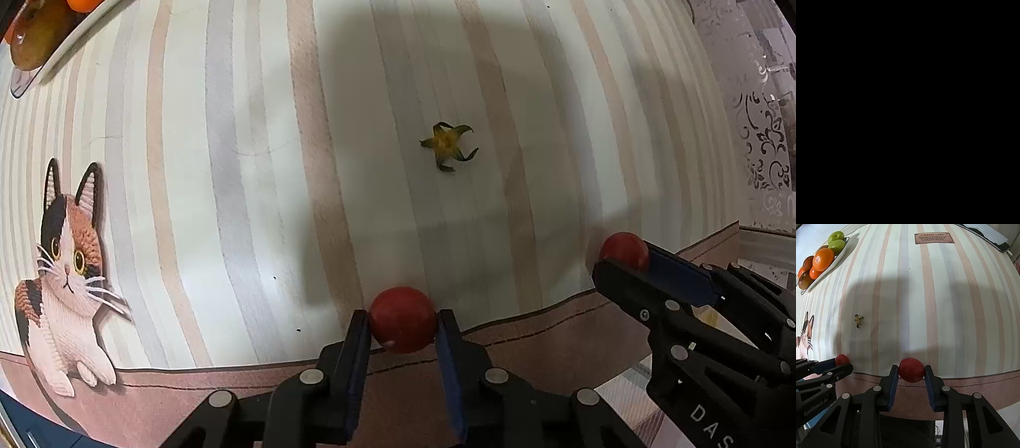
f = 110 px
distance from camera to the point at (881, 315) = 0.143 metres
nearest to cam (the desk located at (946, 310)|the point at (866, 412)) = The point at (866, 412)
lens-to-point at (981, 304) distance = 0.113 metres
